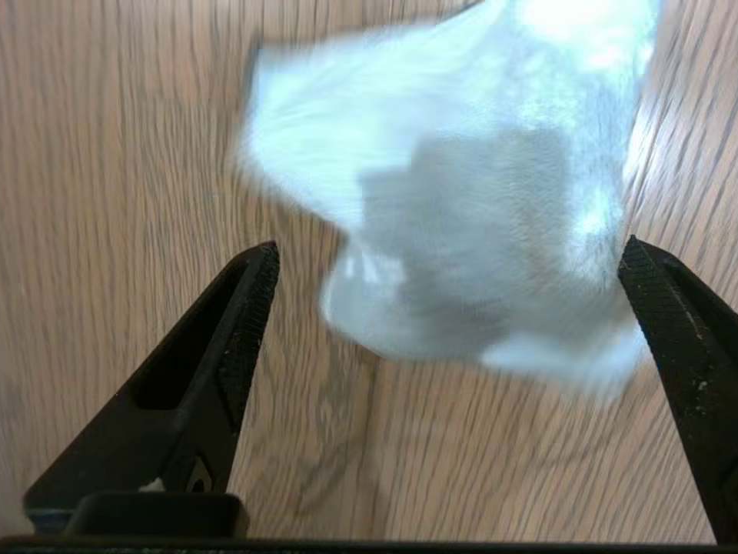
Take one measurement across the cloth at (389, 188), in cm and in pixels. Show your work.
Physical span ≈ 18.0 cm
Endpoints: (262, 183), (622, 199)
Span in the image = √((622 - 262)² + (199 - 183)²) = 360 px
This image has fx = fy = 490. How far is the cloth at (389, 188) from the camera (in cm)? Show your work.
Depth = focal length × physical span / span in the image = 490 × 18.0 / 360 = 24.5 cm
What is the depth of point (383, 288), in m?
0.249
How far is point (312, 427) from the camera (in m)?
0.308
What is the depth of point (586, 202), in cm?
22.7
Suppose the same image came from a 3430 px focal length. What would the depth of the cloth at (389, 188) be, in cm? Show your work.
Depth = focal length × physical span / span in the image = 3430 × 18.0 / 360 = 171.5 cm
